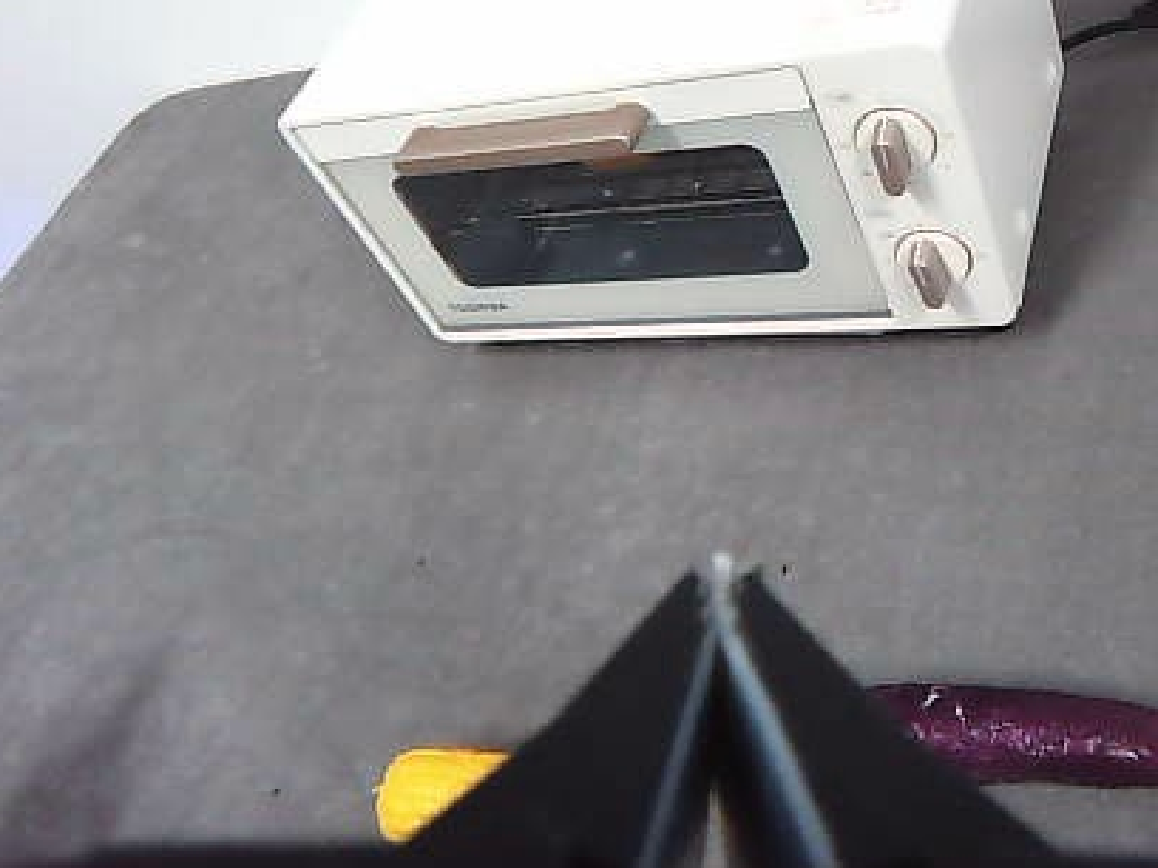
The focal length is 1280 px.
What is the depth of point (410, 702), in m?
0.643
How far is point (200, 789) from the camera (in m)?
0.649
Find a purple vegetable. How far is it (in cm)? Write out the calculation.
Location: (1048, 736)
Opposite edges: (1070, 783), (1072, 693)
Size in the image = √((1072 − 1070)² + (783 − 693)²) = 90 px
Actual size ≈ 3.4 cm
Depth = focal length × actual size ÷ size in the image = 1280 × 3.4 ÷ 90 = 48.4 cm
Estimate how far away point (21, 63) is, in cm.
118.0
